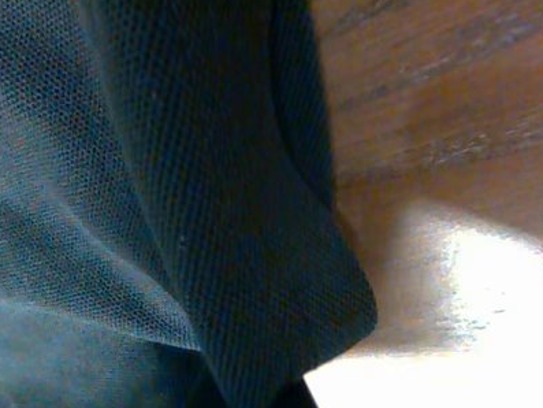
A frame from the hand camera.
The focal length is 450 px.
What's the camera depth reading for the spot at x=10, y=196? 96 mm
Tell me which of the spot at x=286, y=75 and the spot at x=10, y=360 is more distant from the lens. The spot at x=10, y=360
I need to know if the spot at x=263, y=378 is closer than 100 mm to the camera. Yes
How far apart are the spot at x=12, y=67 and the spot at x=218, y=82 in real space, point to point? 43 mm
camera to the spot at x=196, y=264 distance pls 71 mm
Judging from the image, how far is the spot at x=263, y=378 from the spot at x=10, y=196? 68 mm
Taking depth into account, what's the distance between the spot at x=10, y=360 and the spot at x=196, y=264? 100 mm
